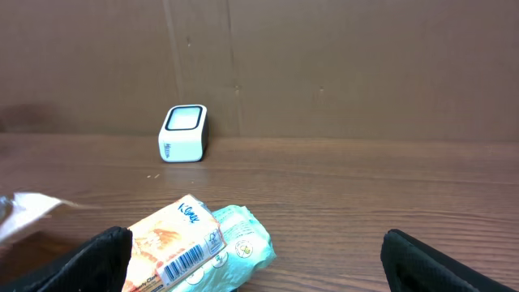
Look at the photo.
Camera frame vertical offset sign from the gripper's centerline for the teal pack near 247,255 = down
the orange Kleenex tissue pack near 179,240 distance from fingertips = 10.2 centimeters
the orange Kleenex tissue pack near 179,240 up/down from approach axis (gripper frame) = 6.1 centimeters down
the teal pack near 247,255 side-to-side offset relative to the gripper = 0.7 centimeters left
